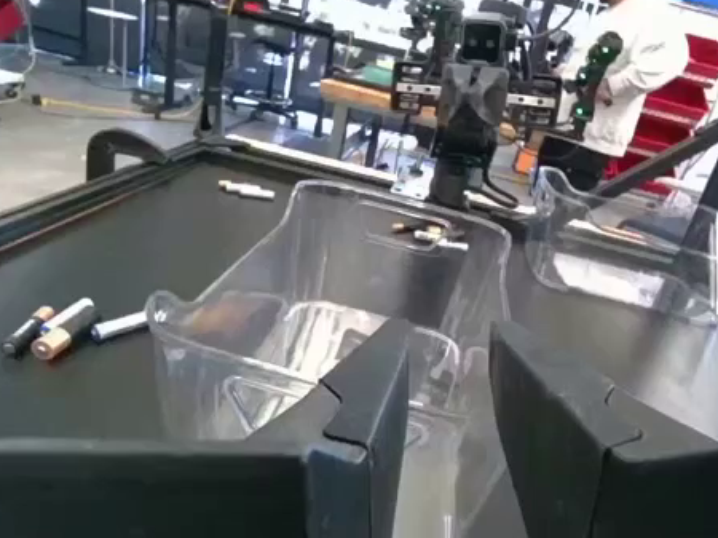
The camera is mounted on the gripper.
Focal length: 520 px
- fingers-to-black-and-copper battery at (16, 345) vertical offset, gripper frame: 9 centimetres down.
- the white blue-tipped battery at (130, 323) forward separation from the gripper tips along the approach axis: 19 centimetres.
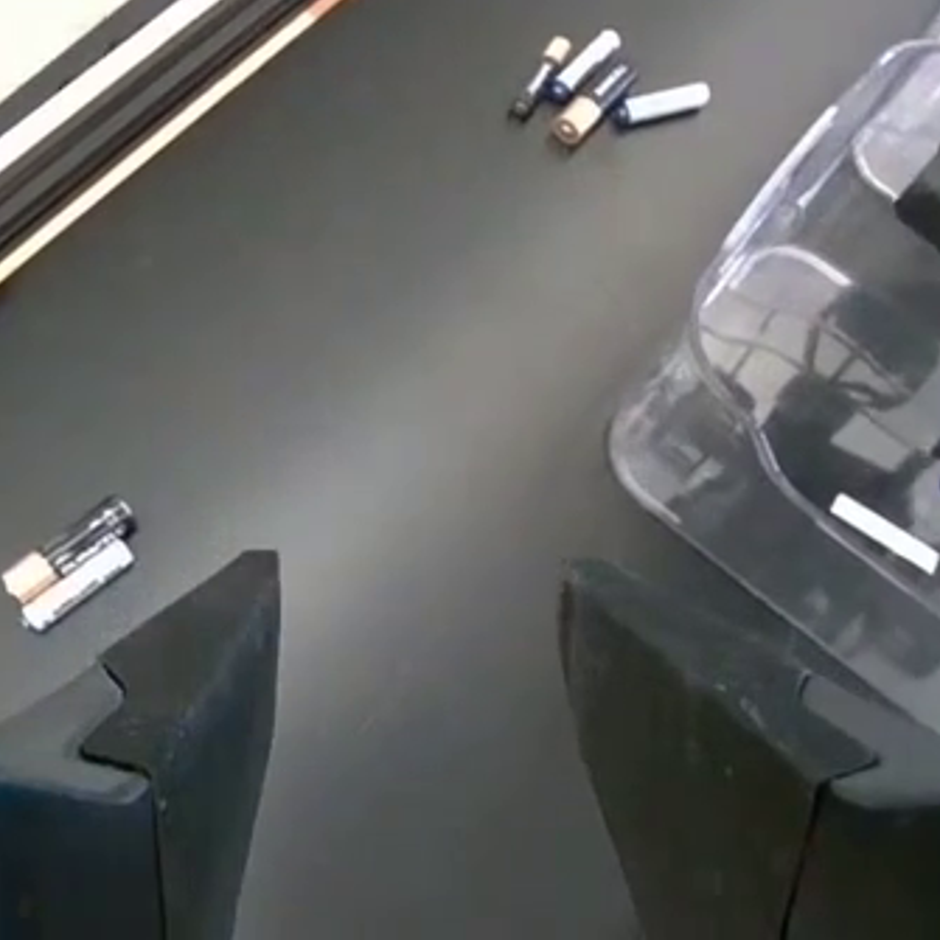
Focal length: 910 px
- fingers-to-black-and-copper battery at (585, 113) vertical offset, gripper frame: 6 centimetres up.
- the black-and-copper battery at (585, 113) forward separation from the gripper tips along the approach axis: 33 centimetres.
